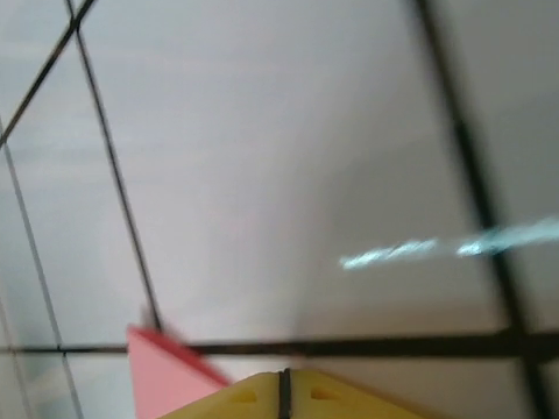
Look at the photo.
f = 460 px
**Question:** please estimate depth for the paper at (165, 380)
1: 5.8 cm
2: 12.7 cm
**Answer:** 2

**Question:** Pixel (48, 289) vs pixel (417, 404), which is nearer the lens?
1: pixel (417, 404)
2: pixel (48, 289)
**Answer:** 1

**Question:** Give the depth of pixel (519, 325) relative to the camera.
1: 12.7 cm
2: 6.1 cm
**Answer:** 2

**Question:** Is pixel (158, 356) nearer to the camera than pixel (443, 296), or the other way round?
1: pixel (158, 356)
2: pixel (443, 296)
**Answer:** 2

